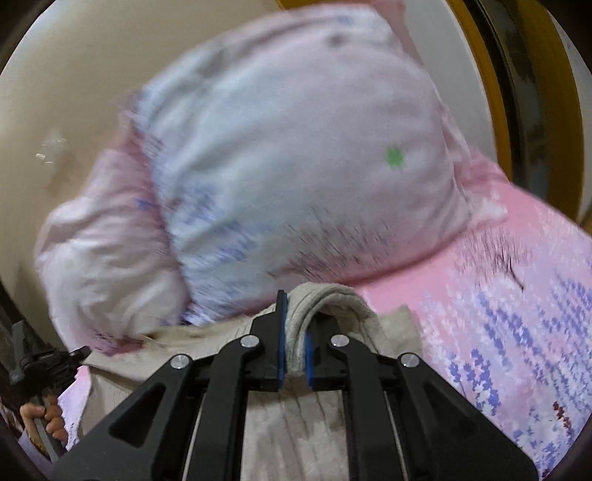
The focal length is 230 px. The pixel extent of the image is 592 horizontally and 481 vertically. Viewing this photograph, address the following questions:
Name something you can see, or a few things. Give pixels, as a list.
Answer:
- bed sheet [518, 315]

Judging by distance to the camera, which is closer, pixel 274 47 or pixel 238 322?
pixel 274 47

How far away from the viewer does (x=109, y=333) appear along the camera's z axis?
0.924 feet

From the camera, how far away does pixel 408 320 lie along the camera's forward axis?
176mm

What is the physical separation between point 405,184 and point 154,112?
1.023 ft

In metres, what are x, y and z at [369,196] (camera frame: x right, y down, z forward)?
(0.068, -0.040, 0.195)

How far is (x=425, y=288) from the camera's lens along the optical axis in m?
0.207

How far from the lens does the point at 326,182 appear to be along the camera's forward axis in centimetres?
19.5

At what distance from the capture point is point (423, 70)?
0.180m

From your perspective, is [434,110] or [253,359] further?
[434,110]

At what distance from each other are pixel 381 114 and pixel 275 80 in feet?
0.348

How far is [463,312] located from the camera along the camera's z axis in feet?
0.530

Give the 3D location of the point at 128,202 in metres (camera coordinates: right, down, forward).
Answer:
(-0.244, -0.058, 0.264)

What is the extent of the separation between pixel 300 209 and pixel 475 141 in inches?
14.69

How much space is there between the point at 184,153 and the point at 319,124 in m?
0.148

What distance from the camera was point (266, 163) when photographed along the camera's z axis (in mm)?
198

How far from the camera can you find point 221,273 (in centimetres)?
25.0

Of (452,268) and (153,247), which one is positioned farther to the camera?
(153,247)
